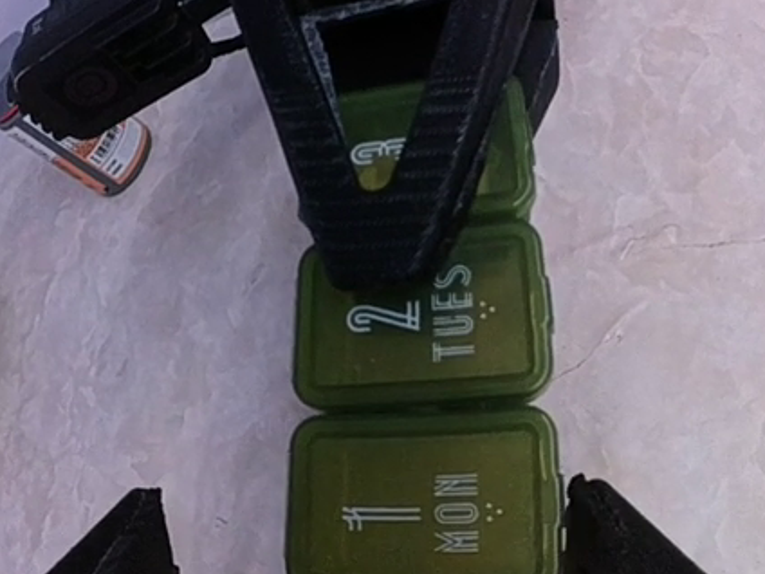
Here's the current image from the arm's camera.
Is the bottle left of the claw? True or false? true
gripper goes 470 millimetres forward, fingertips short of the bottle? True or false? false
